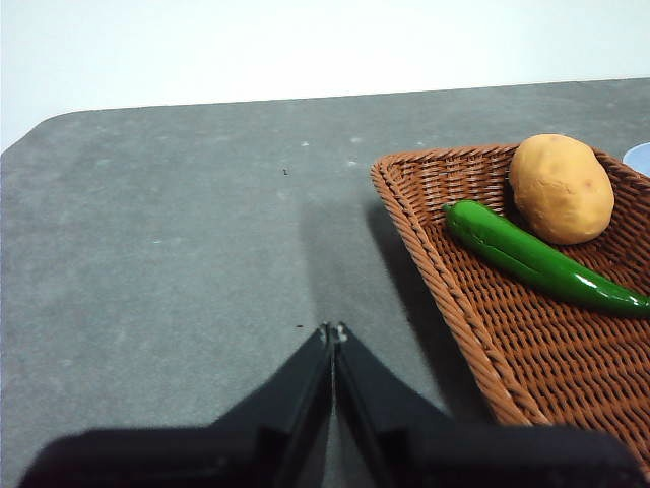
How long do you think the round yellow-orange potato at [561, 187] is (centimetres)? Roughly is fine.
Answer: Estimated 9cm.
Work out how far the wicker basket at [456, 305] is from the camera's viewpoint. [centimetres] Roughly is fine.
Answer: Around 22cm.
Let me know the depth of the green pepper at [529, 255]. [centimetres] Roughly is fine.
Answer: I'd say 31cm.
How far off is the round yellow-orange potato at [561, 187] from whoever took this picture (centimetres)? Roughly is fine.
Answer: Its depth is about 33cm.
